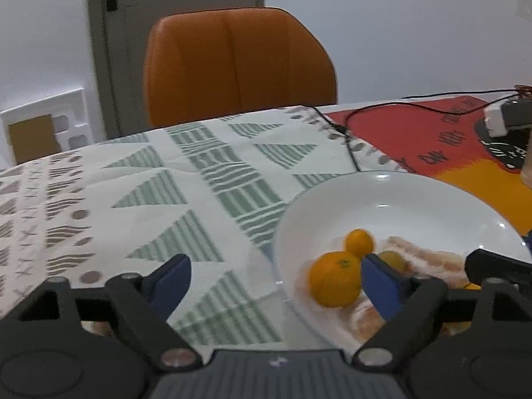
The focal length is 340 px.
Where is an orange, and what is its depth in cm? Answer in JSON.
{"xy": [334, 276], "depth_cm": 20.6}
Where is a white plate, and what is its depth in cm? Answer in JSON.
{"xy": [419, 209], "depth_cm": 28.9}
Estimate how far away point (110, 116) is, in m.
1.492
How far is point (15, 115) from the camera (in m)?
1.203
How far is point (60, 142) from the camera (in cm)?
138.5
